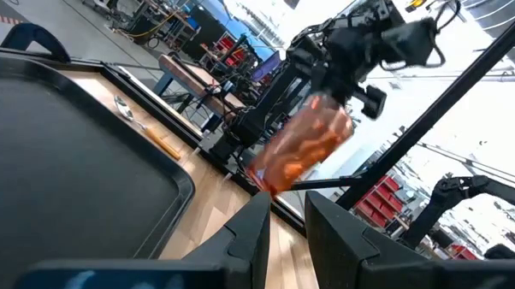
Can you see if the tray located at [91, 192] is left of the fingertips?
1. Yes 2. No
1
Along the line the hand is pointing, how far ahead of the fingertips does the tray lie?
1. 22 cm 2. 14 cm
1
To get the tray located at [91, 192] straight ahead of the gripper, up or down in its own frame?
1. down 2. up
1
